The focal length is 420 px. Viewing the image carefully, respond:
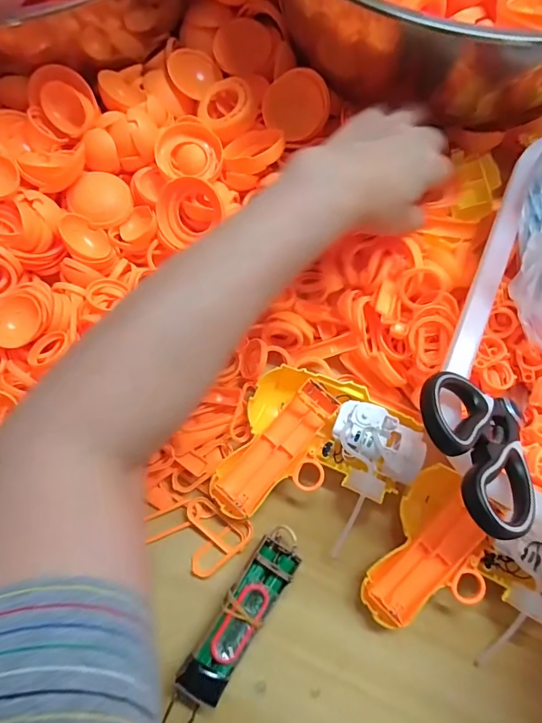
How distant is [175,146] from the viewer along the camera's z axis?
386 millimetres

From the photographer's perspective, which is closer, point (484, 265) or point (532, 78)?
point (484, 265)

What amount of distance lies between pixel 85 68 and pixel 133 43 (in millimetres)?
55

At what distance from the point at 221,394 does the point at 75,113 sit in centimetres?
28.2

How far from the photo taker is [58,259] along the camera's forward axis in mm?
361

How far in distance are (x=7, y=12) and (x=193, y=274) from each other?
29.8cm

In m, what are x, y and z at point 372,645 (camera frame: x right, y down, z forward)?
(0.075, 0.209, 0.300)

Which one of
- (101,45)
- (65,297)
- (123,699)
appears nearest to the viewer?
(123,699)

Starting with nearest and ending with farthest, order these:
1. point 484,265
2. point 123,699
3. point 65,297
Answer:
point 123,699 → point 484,265 → point 65,297

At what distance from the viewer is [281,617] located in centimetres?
30.7

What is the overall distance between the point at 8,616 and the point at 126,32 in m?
0.471

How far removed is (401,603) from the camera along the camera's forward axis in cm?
29.2

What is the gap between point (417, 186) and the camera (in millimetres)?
287

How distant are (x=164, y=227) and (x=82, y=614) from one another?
0.300m

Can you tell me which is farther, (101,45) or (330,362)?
(101,45)

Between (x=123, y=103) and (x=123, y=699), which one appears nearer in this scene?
(x=123, y=699)

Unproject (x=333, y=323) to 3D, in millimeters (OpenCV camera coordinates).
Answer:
(54, -32, 356)

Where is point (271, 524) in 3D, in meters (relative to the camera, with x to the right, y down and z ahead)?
(0.001, 0.129, 0.327)

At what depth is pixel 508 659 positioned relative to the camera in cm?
29.6

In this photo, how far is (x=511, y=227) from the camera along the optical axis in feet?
0.971

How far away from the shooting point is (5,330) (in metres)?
0.325

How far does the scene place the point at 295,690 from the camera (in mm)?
294

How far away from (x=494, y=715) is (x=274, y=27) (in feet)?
2.011
